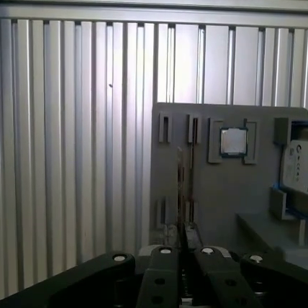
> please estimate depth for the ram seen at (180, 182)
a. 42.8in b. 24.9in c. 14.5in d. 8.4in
c. 14.5in
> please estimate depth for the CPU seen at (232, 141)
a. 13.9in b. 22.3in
a. 13.9in
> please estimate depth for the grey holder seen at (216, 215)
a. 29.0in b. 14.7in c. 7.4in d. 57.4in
b. 14.7in
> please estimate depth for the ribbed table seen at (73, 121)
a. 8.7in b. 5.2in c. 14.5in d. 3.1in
c. 14.5in
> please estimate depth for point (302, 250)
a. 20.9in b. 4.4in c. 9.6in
c. 9.6in
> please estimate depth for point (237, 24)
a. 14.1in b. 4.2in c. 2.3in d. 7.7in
a. 14.1in
